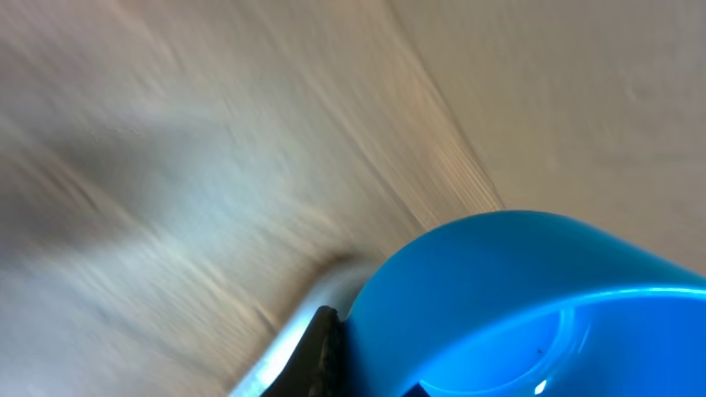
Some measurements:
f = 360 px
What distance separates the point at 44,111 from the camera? 25.3 centimetres.
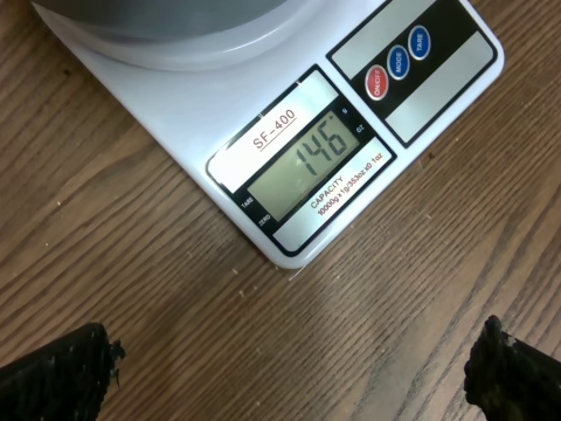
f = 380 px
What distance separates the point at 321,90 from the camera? 16.7 centimetres.
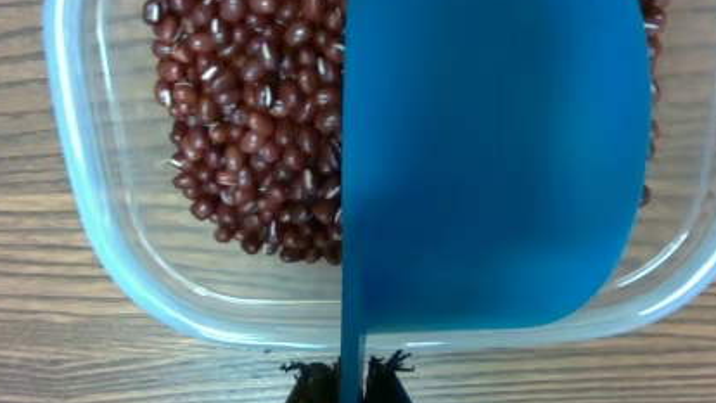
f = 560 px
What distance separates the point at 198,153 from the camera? 15.5 centimetres.
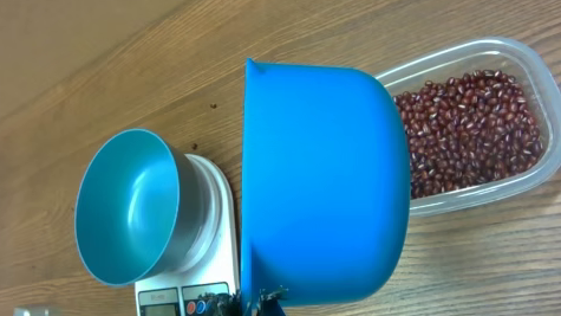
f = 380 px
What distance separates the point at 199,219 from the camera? 39.3 centimetres.
